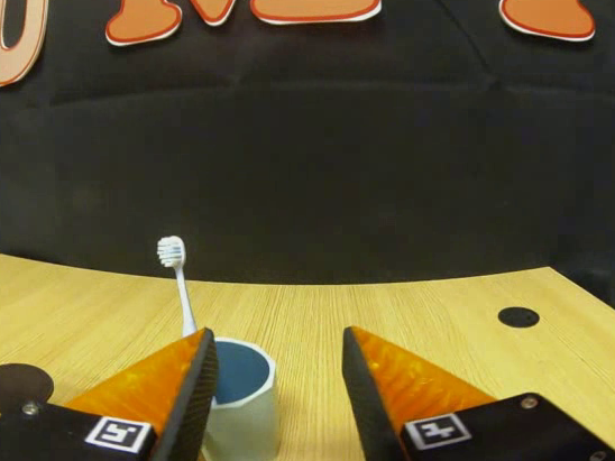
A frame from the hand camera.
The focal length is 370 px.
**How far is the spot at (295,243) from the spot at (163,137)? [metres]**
0.246

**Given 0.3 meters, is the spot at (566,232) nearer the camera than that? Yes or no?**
no

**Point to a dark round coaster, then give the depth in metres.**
(12,386), 0.225 meters

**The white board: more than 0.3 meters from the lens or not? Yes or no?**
not visible

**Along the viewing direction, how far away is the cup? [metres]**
0.166

